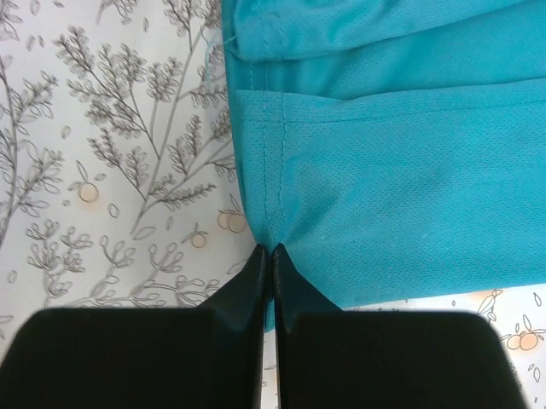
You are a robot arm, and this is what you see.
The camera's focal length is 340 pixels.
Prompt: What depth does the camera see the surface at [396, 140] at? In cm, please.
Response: 14.5 cm

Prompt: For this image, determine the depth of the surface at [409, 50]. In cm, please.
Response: 13.9 cm

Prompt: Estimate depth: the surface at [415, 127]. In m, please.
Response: 0.144 m

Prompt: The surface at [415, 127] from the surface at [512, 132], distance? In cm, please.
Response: 4.3 cm

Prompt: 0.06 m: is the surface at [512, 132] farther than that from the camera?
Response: yes

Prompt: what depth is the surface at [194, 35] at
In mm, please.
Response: 139 mm

